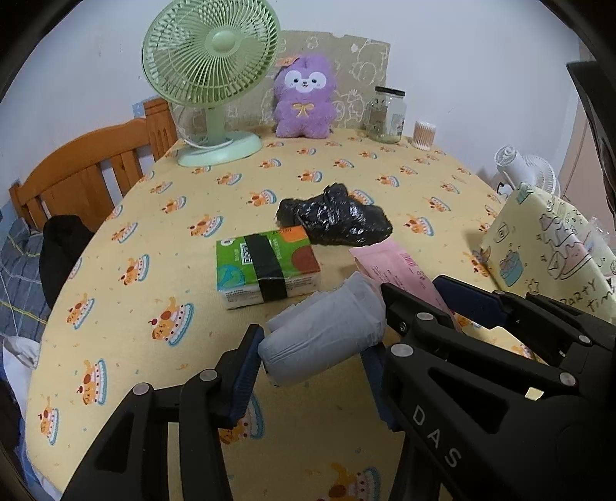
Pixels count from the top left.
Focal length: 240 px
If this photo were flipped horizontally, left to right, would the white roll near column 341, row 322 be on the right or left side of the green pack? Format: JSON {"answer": "left"}
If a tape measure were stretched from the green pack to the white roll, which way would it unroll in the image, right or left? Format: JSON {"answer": "right"}
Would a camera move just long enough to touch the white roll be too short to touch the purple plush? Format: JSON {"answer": "yes"}
